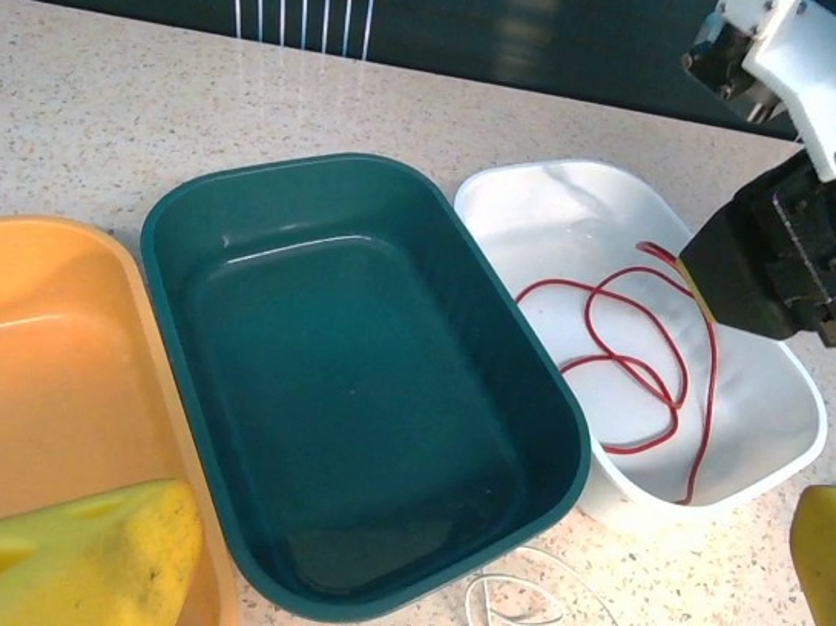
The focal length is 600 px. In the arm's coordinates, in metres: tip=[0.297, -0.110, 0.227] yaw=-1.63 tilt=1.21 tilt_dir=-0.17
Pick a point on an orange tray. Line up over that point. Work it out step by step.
Orange tray: at (57, 390)
Spot straight below the gripper: below the picture
Error right in the picture ≈ -0.163 m
Error up in the picture ≈ 0.120 m
Picture right, in the arm's axes = (cos(yaw), sin(yaw)) = (cos(-1.63), sin(-1.63)) = (-0.059, -0.998)
Picture up, in the arm's axes = (-sin(yaw), cos(yaw)) = (0.998, -0.059)
Move = error right * picture right + error up * picture up = -0.163 * (-0.059, -0.998) + 0.120 * (0.998, -0.059) = (0.129, 0.156) m
New position = tip + move = (0.297, -0.110) + (0.129, 0.156) = (0.426, 0.046) m
Distance to move = sqrt(0.129^2 + 0.156^2) = 0.202 m
Lined up already (within 0.02 m)? 0.202 >= 0.02, so no
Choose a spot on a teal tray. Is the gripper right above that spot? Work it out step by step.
Teal tray: at (364, 359)
Spot straight below the gripper: below the picture
Error right in the picture ≈ -0.018 m
Error up in the picture ≈ 0.166 m
Picture right, in the arm's axes = (cos(yaw), sin(yaw)) = (cos(-1.63), sin(-1.63)) = (-0.059, -0.998)
Picture up, in the arm's axes = (-sin(yaw), cos(yaw)) = (0.998, -0.059)
Move = error right * picture right + error up * picture up = -0.018 * (-0.059, -0.998) + 0.166 * (0.998, -0.059) = (0.167, 0.008) m
New position = tip + move = (0.297, -0.110) + (0.167, 0.008) = (0.464, -0.102) m
Distance to move = sqrt(0.167^2 + 0.008^2) = 0.167 m
Lined up (within 0.02 m)? 0.167 >= 0.02, so no
